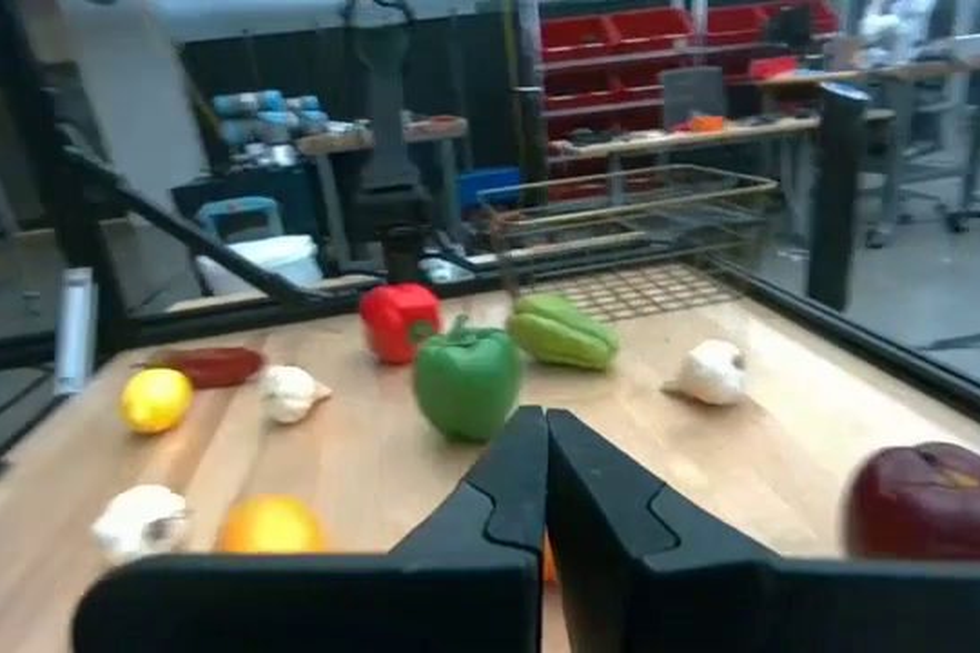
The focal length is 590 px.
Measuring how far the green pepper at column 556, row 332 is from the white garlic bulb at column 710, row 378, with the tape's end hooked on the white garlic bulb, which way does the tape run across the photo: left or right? Left
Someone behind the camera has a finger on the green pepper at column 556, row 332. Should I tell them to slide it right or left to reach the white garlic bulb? Right
